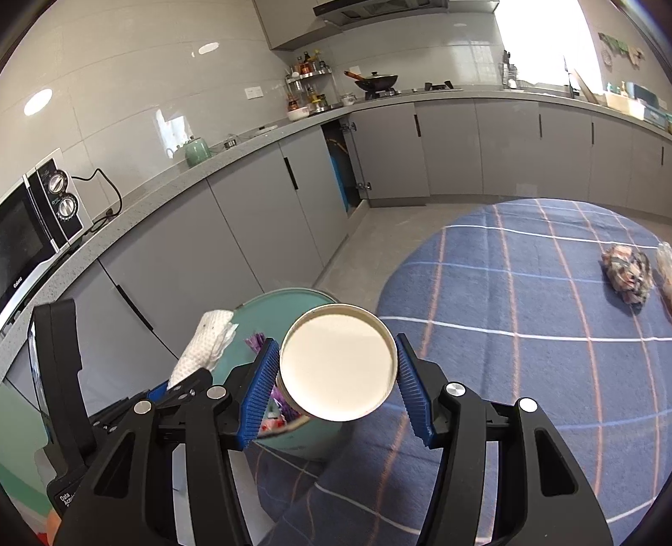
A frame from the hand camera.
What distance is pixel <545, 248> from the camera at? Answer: 27.4 cm.
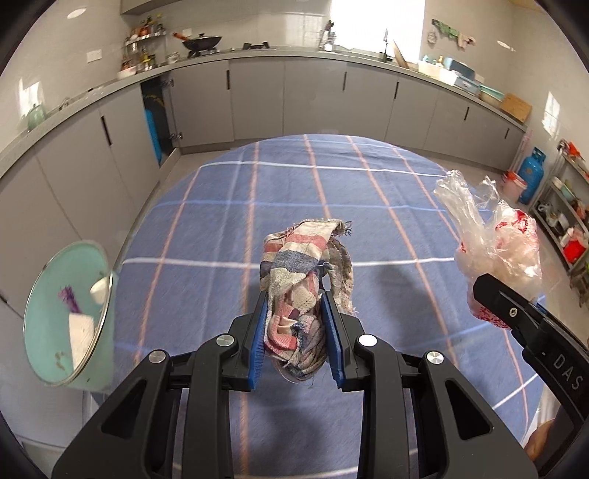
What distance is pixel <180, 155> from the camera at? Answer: 160.5 cm.
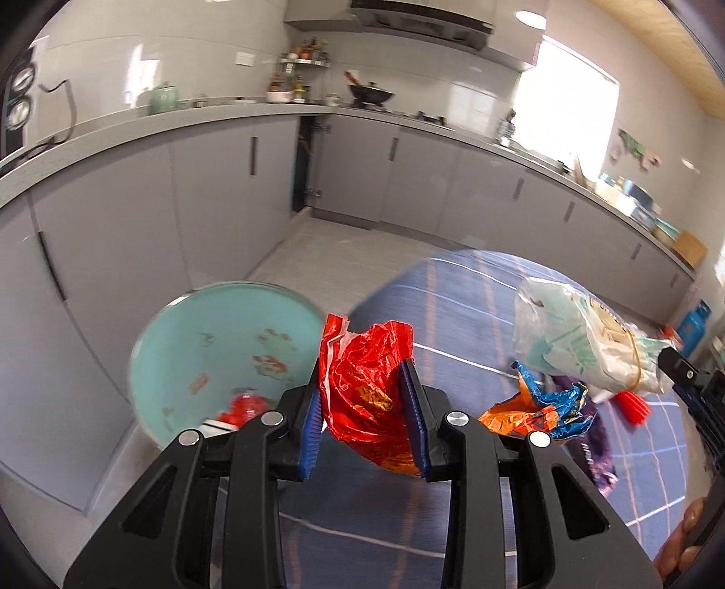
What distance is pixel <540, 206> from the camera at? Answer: 149.4 cm.
